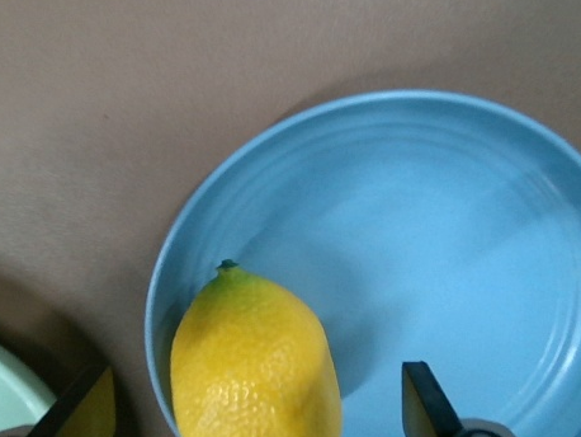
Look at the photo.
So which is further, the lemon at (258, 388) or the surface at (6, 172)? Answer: surface at (6, 172)
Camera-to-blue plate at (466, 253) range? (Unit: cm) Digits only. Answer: 20.2
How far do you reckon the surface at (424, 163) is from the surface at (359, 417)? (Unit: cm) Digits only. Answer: 11.7
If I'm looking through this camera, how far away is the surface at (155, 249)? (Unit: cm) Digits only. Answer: 20.6
